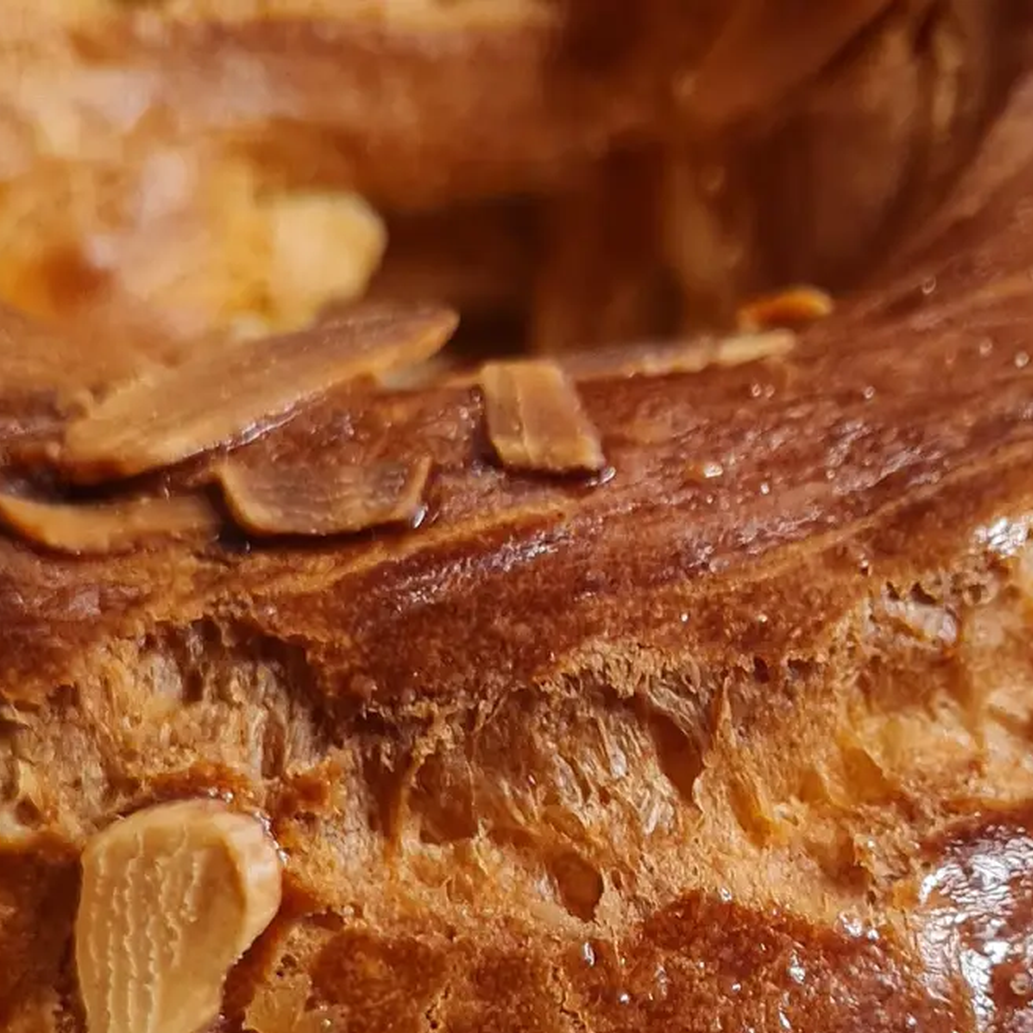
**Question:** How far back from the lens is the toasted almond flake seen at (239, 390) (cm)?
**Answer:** roughly 11.8 centimeters

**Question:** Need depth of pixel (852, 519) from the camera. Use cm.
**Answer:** roughly 11.2 centimeters

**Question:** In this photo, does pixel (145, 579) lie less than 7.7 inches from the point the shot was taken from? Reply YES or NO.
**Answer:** YES

